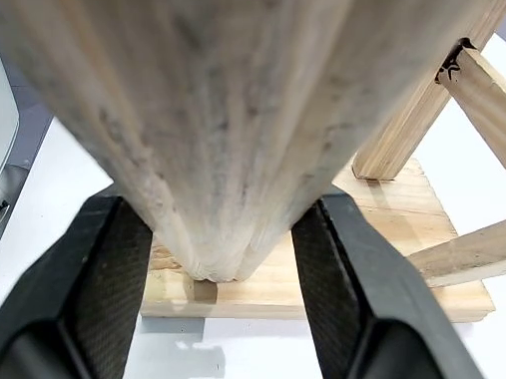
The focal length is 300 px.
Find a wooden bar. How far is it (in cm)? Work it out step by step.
Location: (483, 253)
Opposite edges: (464, 235), (480, 279)
Size in the image = sqrt((480 - 464)^2 + (279 - 235)^2) = 47 px
Real size ≈ 2.4 cm
Distance from the camera = focal length * real size / size in the image = 300 * 2.4 / 47 = 15.3 cm
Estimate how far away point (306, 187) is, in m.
0.06
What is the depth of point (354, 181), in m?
0.23
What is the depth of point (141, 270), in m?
0.08
